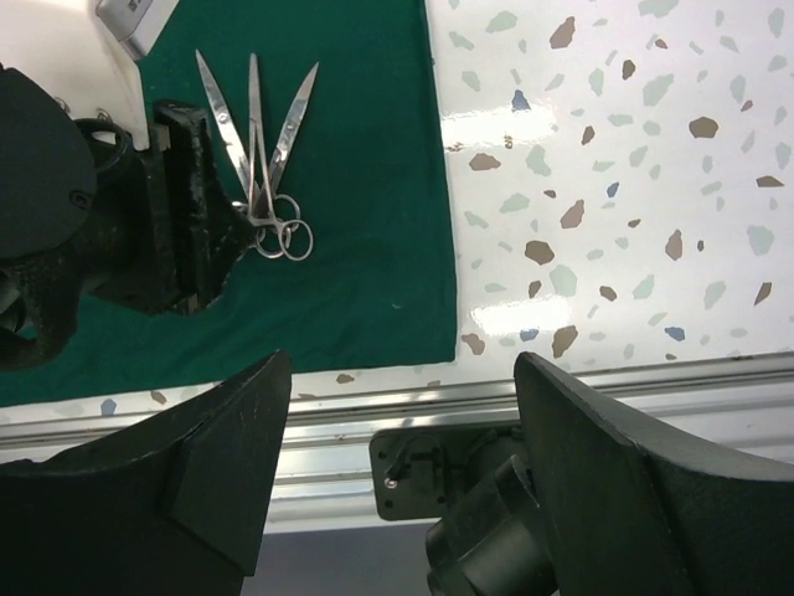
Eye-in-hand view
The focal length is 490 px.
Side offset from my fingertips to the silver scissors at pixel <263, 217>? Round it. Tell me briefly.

It's 4 inches to the left.

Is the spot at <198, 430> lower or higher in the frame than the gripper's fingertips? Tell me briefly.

The spot at <198, 430> is lower in the frame.

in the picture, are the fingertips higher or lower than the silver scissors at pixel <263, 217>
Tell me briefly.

In the picture, the fingertips appear lower than the silver scissors at pixel <263, 217>.

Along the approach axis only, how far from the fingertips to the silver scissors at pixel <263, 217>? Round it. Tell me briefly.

About 7 inches along the axis.

